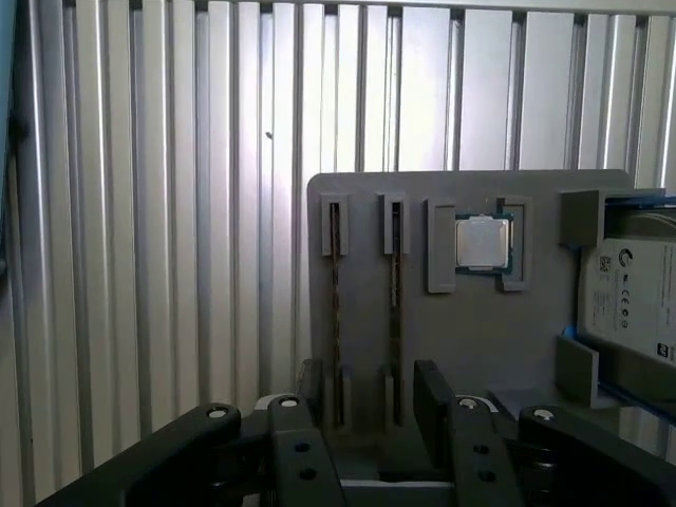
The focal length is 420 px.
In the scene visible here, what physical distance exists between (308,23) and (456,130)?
0.113 metres

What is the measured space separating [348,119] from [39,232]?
0.684ft

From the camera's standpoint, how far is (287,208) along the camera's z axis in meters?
0.266

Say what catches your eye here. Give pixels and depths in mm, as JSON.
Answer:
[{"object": "grey holder tray", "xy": [475, 350], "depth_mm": 270}, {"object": "inner ram stick", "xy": [396, 306], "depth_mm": 261}, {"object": "hard drive", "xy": [628, 301], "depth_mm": 221}, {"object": "processor", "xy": [483, 243], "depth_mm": 255}, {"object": "outer ram stick", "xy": [336, 306], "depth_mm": 261}]

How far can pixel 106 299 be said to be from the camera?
26.8cm

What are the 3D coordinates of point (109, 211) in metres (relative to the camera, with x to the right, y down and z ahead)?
(-0.146, -0.030, 0.263)

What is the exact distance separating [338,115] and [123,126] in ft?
0.442

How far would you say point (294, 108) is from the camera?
26.0 centimetres

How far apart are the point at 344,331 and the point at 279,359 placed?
0.158ft

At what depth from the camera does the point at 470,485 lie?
76 mm

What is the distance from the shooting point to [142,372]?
0.273 metres

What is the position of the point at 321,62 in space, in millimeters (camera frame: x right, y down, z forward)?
(-11, -122, 258)

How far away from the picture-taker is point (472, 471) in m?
0.080

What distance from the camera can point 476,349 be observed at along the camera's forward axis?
0.887ft

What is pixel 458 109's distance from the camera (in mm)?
263
